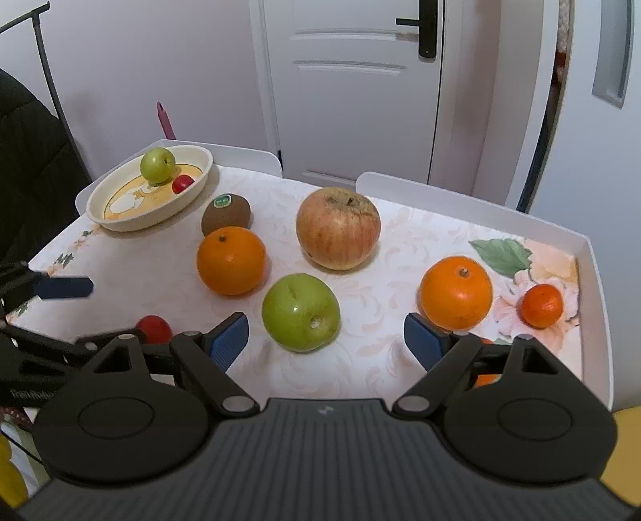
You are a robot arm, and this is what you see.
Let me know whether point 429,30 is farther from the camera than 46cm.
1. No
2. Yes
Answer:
2
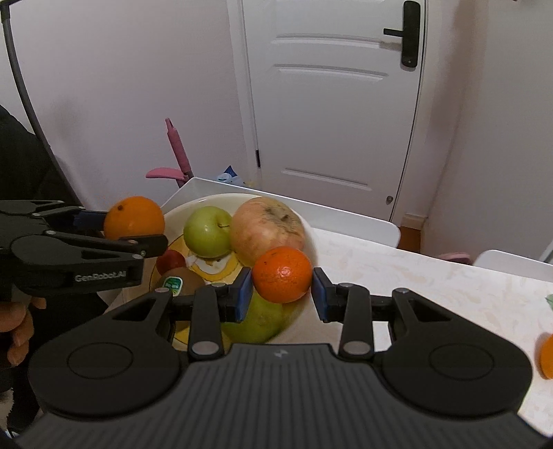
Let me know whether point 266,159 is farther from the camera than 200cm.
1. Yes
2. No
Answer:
2
